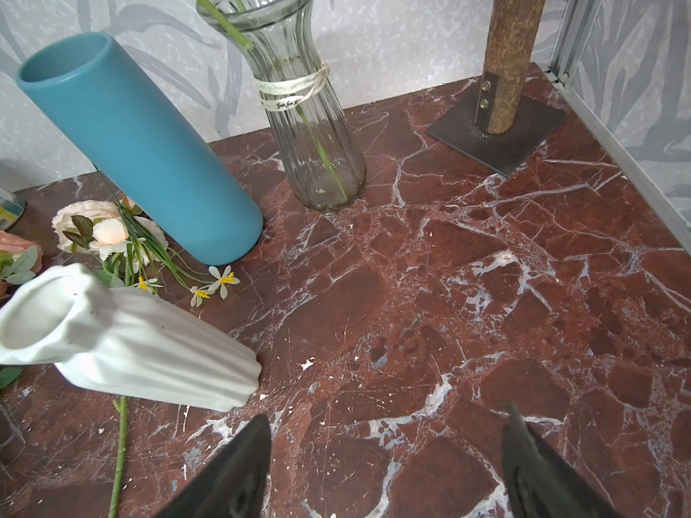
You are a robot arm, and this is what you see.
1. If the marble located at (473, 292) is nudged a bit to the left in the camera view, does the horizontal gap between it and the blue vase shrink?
Yes.
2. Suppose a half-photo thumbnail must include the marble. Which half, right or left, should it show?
Right.
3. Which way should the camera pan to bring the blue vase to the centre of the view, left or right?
Left.
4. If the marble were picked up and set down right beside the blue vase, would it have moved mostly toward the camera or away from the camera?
Toward the camera.
